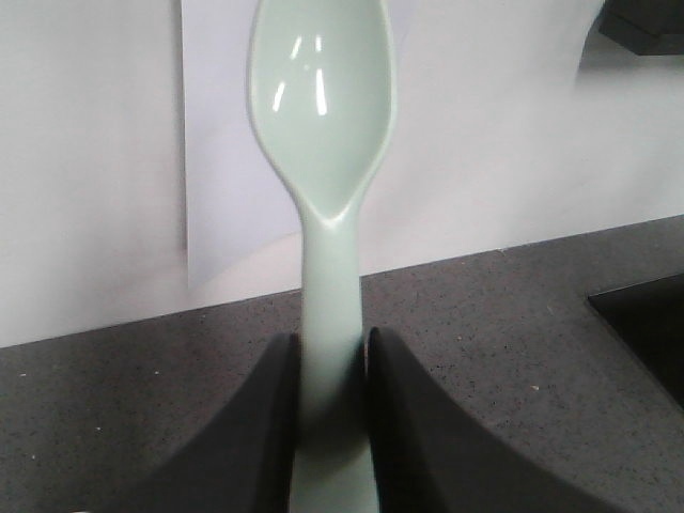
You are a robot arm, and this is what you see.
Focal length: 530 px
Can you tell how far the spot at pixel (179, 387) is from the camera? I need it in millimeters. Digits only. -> 511
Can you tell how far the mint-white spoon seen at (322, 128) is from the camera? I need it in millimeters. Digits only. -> 120
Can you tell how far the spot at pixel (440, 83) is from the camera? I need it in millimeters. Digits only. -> 493
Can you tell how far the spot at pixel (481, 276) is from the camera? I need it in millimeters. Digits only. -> 678
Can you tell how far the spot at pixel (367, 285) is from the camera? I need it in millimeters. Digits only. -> 639
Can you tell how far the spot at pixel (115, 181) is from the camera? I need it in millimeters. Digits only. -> 438
